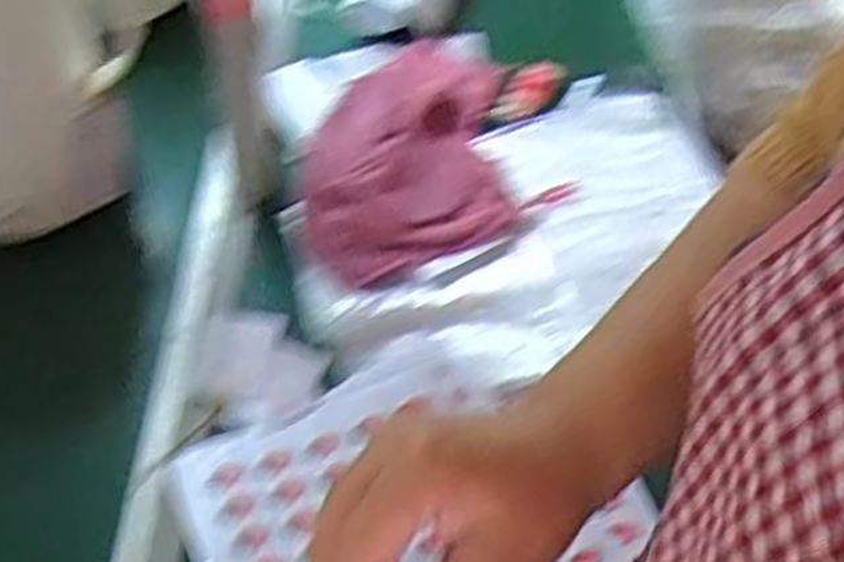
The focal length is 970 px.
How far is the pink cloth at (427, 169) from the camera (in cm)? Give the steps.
Edges: (308, 250), (561, 69)
Real size ≈ 23.5 cm
Size in the image = √((561 − 308)² + (250 − 69)²) = 311 px
Distance from the camera = focal length × real size / size in the image = 970 × 23.5 / 311 = 73.3 cm
